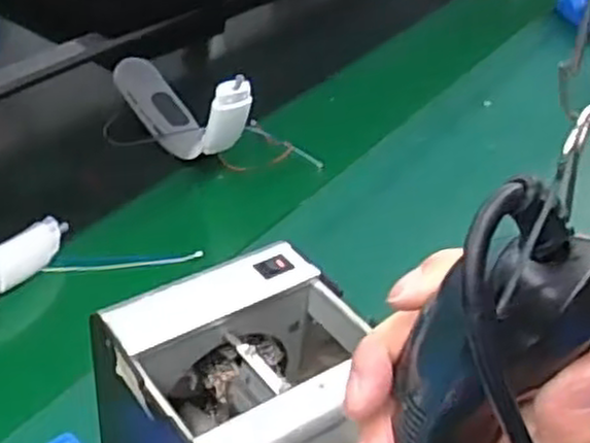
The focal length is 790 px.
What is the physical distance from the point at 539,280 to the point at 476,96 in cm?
84.7

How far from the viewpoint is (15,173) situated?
162.1cm

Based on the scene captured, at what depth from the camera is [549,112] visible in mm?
1030

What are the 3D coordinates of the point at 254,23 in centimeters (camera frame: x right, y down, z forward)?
(-10.8, -53.0, 209.6)

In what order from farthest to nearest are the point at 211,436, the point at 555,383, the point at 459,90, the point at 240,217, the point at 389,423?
the point at 459,90 > the point at 240,217 > the point at 211,436 > the point at 389,423 > the point at 555,383

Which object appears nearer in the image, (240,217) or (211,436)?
(211,436)

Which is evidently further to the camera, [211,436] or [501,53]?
[501,53]

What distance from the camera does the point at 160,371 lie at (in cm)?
40.0

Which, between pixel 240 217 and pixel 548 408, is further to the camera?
pixel 240 217

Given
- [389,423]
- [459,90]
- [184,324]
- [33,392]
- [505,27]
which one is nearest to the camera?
[389,423]

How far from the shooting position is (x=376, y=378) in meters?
0.262

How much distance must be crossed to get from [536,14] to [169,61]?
0.999 m

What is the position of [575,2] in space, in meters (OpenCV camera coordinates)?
(0.453, -0.354, 1.289)

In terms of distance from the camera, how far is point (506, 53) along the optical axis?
1140 millimetres

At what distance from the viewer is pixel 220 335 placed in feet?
1.398

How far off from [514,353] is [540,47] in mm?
1106

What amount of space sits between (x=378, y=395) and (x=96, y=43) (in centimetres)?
89.4

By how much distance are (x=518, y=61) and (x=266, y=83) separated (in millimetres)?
1123

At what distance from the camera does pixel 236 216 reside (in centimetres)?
82.2

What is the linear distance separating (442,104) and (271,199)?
32.0 cm

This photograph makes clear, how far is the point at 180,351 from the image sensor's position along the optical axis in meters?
0.409

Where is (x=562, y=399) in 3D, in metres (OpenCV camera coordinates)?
(0.071, 0.047, 0.211)

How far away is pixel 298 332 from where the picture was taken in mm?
466
